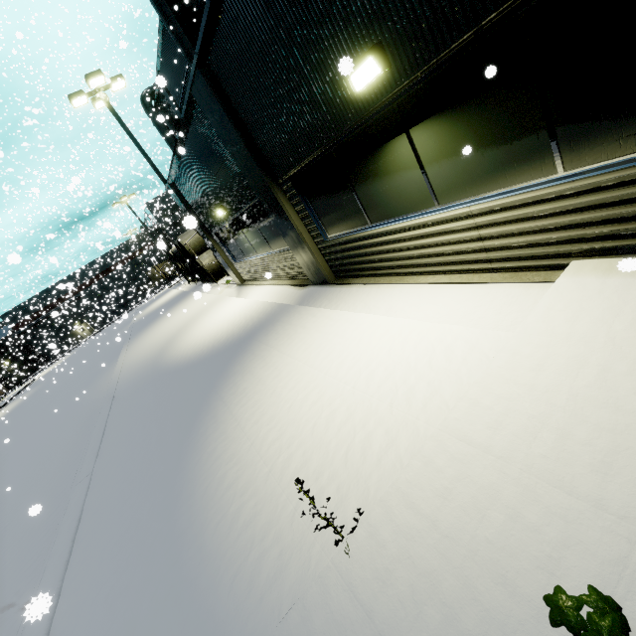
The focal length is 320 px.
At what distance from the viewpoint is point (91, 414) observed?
10.5 metres

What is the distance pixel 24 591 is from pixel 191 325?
29.3 feet

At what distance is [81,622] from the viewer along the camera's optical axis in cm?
297

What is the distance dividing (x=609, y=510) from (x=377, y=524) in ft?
4.36

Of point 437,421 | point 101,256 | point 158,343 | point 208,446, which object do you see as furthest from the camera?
point 101,256

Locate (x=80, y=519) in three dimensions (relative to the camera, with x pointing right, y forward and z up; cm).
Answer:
(-344, 462, -292)

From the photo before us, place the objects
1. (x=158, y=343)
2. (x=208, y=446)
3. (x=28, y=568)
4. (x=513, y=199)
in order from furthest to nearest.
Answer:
(x=158, y=343)
(x=28, y=568)
(x=208, y=446)
(x=513, y=199)

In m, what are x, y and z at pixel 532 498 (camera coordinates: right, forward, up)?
(1.27, 1.88, -1.07)

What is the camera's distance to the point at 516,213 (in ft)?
11.7

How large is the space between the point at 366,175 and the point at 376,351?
2870mm

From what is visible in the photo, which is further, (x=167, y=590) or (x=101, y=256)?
(x=101, y=256)

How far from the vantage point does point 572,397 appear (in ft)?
7.30

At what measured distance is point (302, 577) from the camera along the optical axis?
2221mm

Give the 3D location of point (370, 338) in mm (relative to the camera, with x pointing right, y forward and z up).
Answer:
(716, 4363, -280)

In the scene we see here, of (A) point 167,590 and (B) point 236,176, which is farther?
(B) point 236,176

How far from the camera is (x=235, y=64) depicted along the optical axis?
546 centimetres

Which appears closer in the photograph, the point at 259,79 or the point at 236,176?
the point at 259,79

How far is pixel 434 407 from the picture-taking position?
2.81m

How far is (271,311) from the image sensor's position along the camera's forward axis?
26.5 feet

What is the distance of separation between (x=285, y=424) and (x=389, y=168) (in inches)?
150

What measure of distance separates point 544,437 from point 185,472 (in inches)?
157

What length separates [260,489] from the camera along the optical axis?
10.3 feet

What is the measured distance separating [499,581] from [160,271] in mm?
56798
